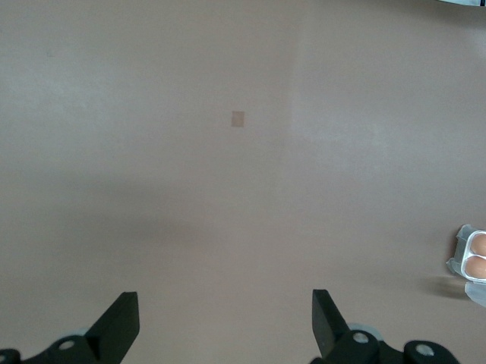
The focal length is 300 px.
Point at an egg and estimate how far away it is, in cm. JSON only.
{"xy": [474, 265], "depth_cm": 55.7}
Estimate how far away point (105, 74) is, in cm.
54.8
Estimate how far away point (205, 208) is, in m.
0.576
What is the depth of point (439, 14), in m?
0.547
